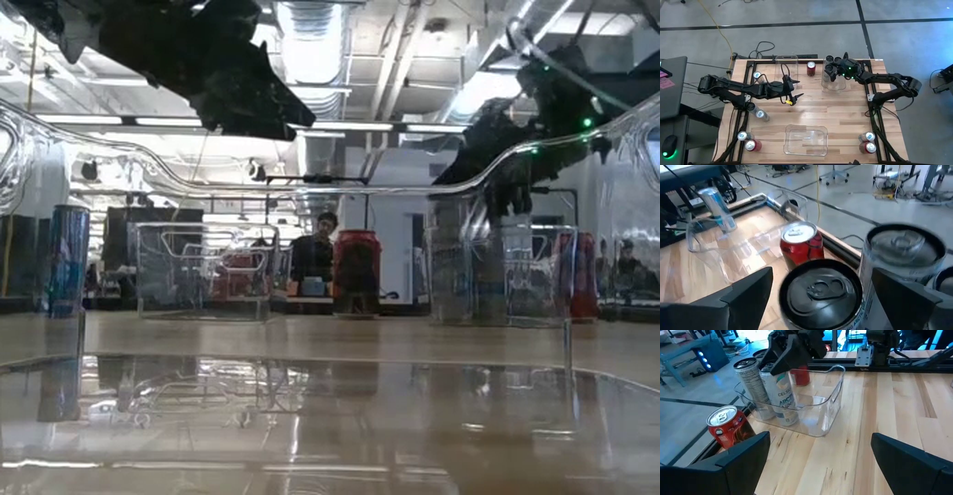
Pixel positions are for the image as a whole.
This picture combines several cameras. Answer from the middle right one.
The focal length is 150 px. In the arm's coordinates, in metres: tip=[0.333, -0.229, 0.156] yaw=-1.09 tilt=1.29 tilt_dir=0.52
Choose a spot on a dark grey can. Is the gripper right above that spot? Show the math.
Dark grey can: at (820, 291)
Going straight down, the gripper lands at: (822, 273)
Error right in the picture ≈ -0.003 m
Error up in the picture ≈ -0.015 m
Picture right, in the arm's axes = (cos(yaw), sin(yaw)) = (cos(-1.09), sin(-1.09)) = (0.462, -0.887)
Picture up, in the arm's axes = (-sin(yaw), cos(yaw)) = (0.887, 0.462)
Move = error right × picture right + error up × picture up = -0.003 × (0.462, -0.887) + (-0.015) × (0.887, 0.462) = (-0.015, -0.004) m
New position = tip + move = (0.333, -0.229) + (-0.015, -0.004) = (0.318, -0.233) m
Length of the move = √((-0.015)² + (-0.004)²) = 0.016 m
Lined up (within 0.02 m)? 0.016 < 0.02, so yes
